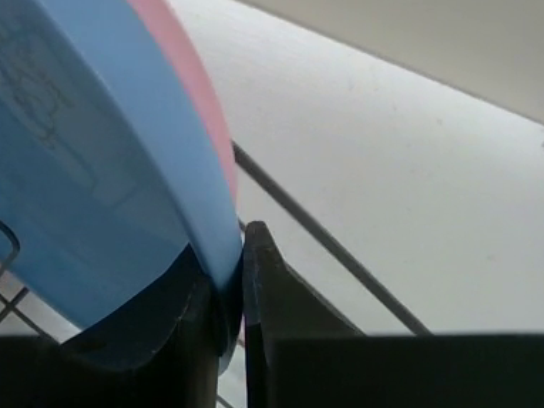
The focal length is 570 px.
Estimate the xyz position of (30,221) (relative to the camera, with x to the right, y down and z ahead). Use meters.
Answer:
(-0.093, 0.007, 0.215)

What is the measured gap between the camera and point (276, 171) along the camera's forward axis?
38.0cm

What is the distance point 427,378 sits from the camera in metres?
0.03

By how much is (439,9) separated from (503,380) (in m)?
0.40

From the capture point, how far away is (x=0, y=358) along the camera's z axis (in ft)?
0.11

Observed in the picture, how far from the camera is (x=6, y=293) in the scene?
28.6 cm

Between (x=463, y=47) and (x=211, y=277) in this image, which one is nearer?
(x=211, y=277)

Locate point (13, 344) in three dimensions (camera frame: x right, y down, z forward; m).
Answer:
(-0.016, 0.008, 0.034)

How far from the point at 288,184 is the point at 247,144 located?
0.128 feet

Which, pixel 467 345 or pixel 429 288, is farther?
pixel 429 288

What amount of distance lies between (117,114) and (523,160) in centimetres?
49.0

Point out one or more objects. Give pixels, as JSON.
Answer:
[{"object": "pink plate", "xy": [168, 43]}]

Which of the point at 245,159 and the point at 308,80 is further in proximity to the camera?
the point at 308,80

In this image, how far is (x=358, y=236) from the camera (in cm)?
40.1

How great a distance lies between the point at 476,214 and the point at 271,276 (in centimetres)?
39.8

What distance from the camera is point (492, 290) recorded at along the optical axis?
454 millimetres

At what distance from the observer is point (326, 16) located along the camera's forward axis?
0.41 meters

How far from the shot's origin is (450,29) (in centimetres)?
41.4
